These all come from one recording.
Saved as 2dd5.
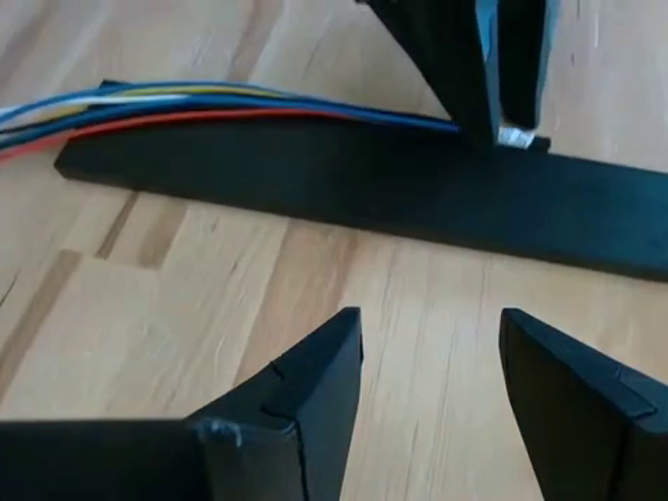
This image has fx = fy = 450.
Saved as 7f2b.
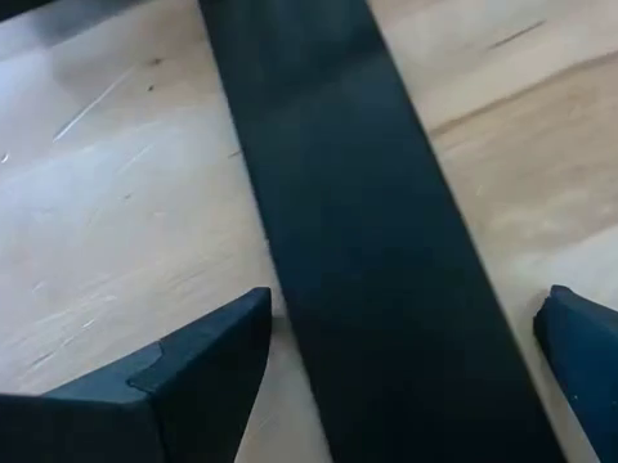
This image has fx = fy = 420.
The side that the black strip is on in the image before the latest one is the right.
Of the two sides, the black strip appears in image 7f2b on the right.
